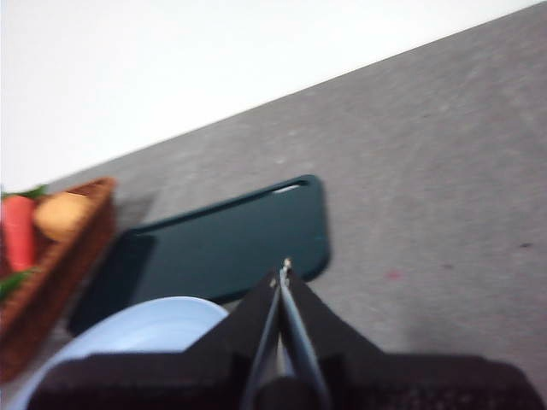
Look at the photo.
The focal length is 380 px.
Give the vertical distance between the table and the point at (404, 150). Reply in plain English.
Relative to the table, the height of the point at (404, 150) is 0 mm.
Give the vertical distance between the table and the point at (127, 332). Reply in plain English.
The point at (127, 332) is 17 mm above the table.
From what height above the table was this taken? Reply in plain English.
The camera is 212 mm above the table.
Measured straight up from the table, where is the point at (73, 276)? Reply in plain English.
The point at (73, 276) is 17 mm above the table.
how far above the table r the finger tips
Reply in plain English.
The fingertips are 123 mm off the table.
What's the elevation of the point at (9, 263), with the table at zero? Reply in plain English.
Measured up from the table, the point at (9, 263) is at 29 mm.
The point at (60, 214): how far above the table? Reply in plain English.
Relative to the table, the height of the point at (60, 214) is 54 mm.
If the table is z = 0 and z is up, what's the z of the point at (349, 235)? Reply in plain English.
Measured up from the table, the point at (349, 235) is at 0 mm.
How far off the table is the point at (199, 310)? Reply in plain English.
Measured up from the table, the point at (199, 310) is at 20 mm.
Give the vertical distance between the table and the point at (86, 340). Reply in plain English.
The point at (86, 340) is 26 mm above the table.
